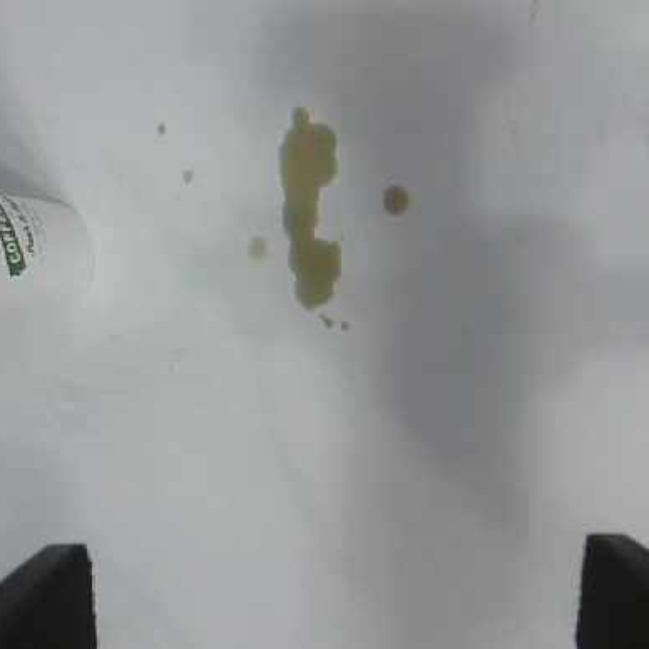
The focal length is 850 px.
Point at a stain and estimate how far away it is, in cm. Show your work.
Pixel: (308, 149)
Opposite edges: (307, 110), (313, 308)
Span in pixels = sqrt((313 - 307)^2 + (308 - 110)^2) = 198 px
Real span ≈ 8.4 cm
Depth = focal length * real span / span in pixels = 850 * 8.4 / 198 = 36.1 cm
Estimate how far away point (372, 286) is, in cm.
35.9
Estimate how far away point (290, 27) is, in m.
0.37
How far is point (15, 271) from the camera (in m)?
0.40
